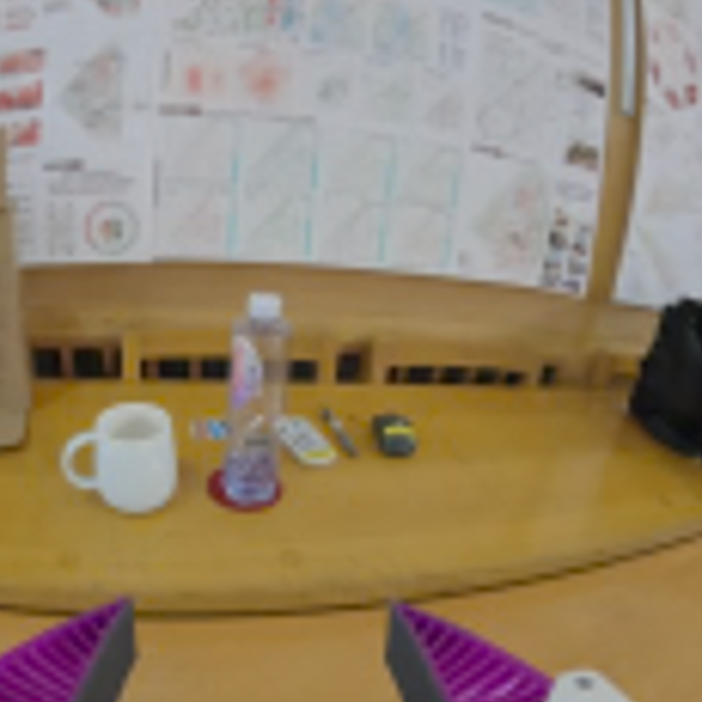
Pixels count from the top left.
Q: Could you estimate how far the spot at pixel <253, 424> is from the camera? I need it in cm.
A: 54.2cm
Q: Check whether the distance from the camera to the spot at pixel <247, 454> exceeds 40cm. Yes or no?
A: yes
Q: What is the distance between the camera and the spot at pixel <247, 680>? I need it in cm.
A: 41.2cm
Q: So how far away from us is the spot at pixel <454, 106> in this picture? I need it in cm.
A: 82.4cm
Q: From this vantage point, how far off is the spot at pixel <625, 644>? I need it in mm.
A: 503mm
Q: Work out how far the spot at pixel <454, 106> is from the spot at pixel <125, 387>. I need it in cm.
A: 71.6cm
